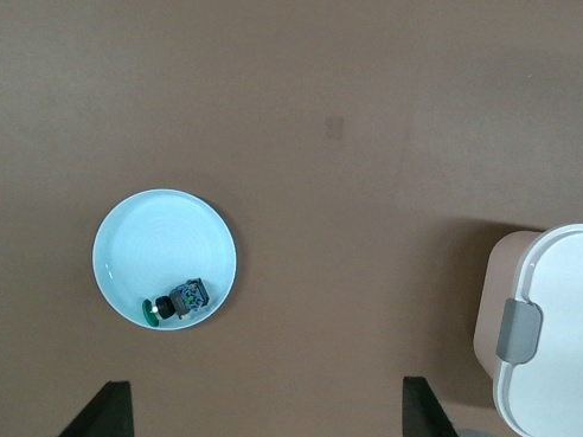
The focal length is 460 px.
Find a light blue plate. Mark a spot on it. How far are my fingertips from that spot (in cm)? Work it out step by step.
Where the fingertips would meet: at (269, 386), depth ≈ 16.4 cm
Light blue plate: at (161, 238), depth ≈ 61.0 cm
Forward = object depth - fingertip depth = 61.0 - 16.4 = 44.6 cm
Right of the fingertips ≈ -17.2 cm
Down from the fingertips ≈ -2.9 cm
Total distance = √(forward² + right² + down²) = √(44.6² + (-17.2)² + (-2.9)²) = 47.9 cm
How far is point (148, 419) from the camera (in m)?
0.635
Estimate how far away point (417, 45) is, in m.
0.594
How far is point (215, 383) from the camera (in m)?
0.632
